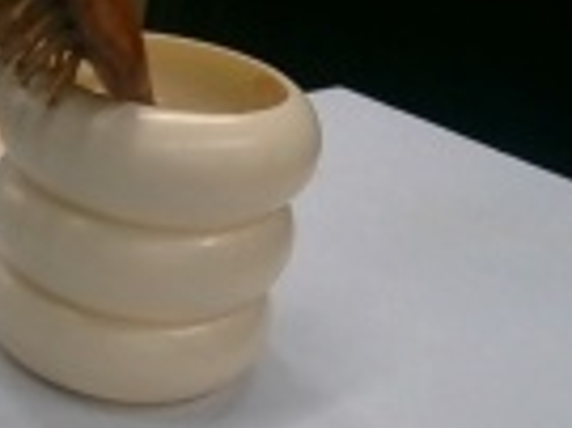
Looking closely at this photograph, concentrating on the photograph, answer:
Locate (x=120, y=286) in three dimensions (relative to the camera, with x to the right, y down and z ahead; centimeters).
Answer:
(-4.9, 2.1, 27.1)

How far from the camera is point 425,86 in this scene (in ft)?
4.184

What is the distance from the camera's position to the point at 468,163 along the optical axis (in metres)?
0.587

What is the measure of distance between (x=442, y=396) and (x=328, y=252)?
10.9 cm

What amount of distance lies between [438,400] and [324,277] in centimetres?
8.8

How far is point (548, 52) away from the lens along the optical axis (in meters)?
1.181

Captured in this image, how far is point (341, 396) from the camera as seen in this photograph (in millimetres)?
336

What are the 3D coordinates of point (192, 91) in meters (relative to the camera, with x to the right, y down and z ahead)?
(-0.034, -0.043, 0.330)

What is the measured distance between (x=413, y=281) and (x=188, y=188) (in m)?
0.193

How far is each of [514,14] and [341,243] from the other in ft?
2.668

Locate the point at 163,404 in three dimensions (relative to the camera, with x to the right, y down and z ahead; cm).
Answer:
(-4.1, 6.4, 30.3)

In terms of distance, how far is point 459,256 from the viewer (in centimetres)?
46.7

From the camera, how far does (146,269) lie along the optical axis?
270mm

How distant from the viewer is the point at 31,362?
289 millimetres

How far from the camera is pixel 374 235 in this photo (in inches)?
18.49

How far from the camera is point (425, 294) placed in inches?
16.65
